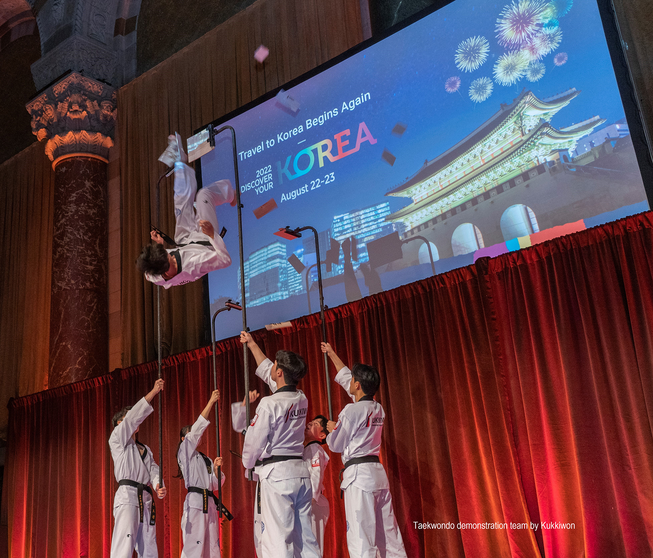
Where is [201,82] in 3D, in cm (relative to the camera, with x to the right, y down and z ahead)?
(-151, -238, 752)

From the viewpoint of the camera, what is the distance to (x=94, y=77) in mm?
8227

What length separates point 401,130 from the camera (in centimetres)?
538

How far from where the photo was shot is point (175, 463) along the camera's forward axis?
614cm

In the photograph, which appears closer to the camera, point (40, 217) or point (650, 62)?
point (650, 62)

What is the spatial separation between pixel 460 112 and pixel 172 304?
380 cm

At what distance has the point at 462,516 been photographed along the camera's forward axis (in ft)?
14.1

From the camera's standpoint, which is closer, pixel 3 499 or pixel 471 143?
pixel 471 143

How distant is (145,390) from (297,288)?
82.2 inches

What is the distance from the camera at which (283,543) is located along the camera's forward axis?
3.37 meters

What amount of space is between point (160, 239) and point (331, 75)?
3093 millimetres

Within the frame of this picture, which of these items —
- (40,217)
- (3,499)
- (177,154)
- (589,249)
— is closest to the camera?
(177,154)

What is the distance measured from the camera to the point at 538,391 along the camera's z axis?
422 centimetres

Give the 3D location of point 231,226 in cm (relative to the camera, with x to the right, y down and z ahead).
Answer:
(-96, -53, 631)

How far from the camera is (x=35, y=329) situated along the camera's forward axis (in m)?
8.37

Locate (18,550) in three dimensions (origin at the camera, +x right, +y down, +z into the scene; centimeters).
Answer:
(-347, 307, 702)

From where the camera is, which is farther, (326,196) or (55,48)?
(55,48)

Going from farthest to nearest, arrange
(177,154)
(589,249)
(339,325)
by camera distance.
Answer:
(339,325), (589,249), (177,154)

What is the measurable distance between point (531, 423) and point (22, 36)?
383 inches

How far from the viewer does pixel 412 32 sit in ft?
17.9

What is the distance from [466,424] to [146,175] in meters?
5.12

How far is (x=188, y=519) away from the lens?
4.82 meters

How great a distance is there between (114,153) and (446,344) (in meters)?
5.68
